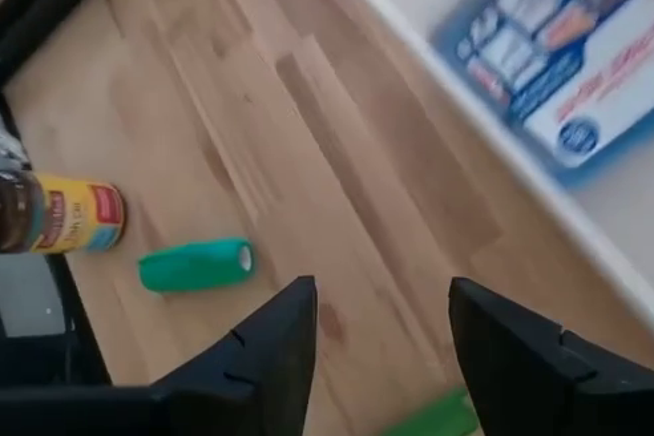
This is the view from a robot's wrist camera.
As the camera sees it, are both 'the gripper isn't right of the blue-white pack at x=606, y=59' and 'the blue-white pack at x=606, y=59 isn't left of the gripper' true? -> yes
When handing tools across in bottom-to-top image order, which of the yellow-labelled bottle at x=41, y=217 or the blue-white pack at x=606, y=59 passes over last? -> the blue-white pack
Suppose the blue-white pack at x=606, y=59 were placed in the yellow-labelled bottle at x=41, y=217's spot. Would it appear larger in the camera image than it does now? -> no
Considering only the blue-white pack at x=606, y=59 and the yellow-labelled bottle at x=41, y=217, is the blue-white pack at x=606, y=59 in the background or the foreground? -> the foreground
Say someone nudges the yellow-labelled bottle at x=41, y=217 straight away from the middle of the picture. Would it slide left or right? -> left
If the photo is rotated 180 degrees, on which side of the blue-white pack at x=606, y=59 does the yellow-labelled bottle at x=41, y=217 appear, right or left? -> right
